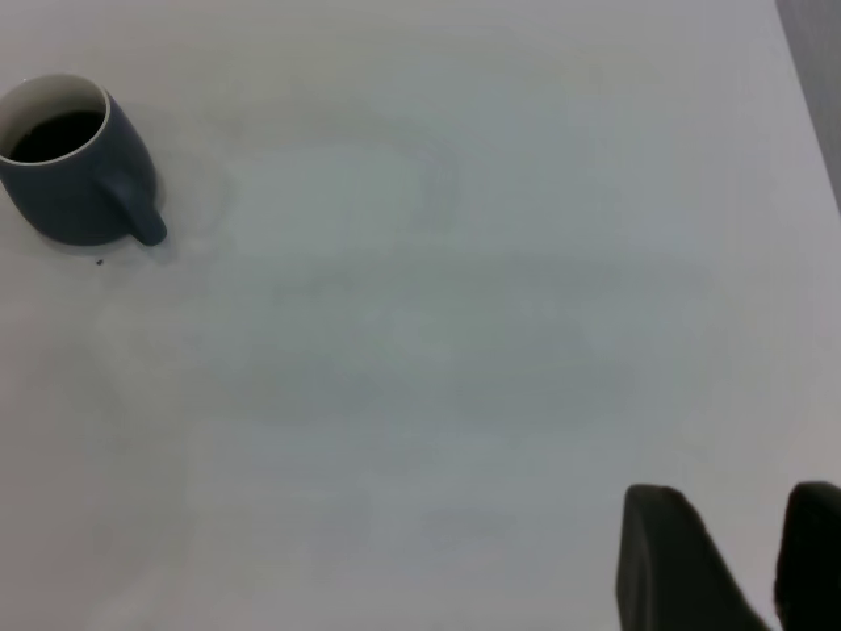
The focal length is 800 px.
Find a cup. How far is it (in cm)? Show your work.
Location: (76, 171)
Endpoints: (83, 78), (83, 245)
Size in pixels = 245 - 78 = 167 px
Real size ~ 10.9 cm
Distance = focal length * real size / size in pixels = 800 * 10.9 / 167 = 52.2 cm
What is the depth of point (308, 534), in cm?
46.6
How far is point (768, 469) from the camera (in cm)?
49.0
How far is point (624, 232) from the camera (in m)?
0.573
